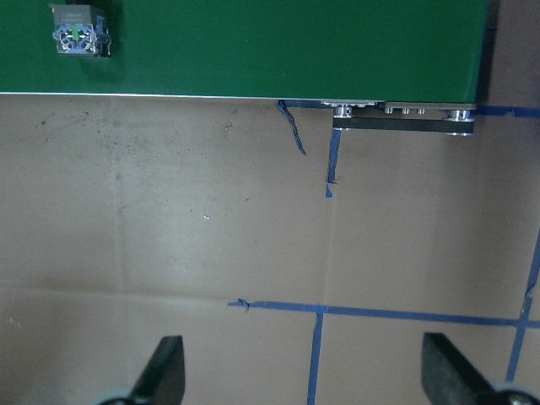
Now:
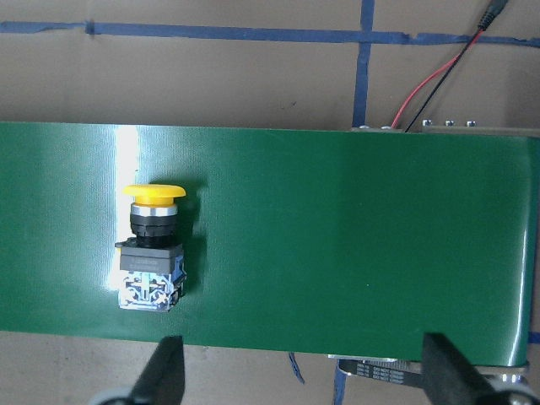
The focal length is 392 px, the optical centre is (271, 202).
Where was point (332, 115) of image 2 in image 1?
out of view
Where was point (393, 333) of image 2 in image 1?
[374, 83]
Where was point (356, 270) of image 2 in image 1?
[347, 33]
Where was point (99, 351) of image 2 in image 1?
[142, 138]
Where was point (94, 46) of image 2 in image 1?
out of view
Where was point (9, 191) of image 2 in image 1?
out of view
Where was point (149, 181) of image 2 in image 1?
out of view
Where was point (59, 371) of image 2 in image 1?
[110, 156]
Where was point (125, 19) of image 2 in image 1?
out of view
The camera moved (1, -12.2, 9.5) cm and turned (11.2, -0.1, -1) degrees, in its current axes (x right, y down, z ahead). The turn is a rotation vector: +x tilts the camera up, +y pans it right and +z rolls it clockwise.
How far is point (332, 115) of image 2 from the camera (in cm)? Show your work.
Match in image 1: out of view, so can't triangulate
Estimated depth ≈ 32.9 cm
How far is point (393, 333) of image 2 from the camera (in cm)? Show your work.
Match in image 1: (374, 83)
Lens distortion: small
Corrected for the turn = (374, 83) rotated by (-11.2, 0.1, 1) degrees = (372, 165)
Disparity in y = 165 − 333 = -168 px
Pixels from centre = 165 − 202 = -37 px
Depth = (focal length × move down − pixels from centre × move ahead) / disparity = (392 × (-12.2) − (-37) × 9.5) / (-168) = (-4782.4 − (-351.5)) / (-168) = -4430.9 / (-168) = 26.4 cm
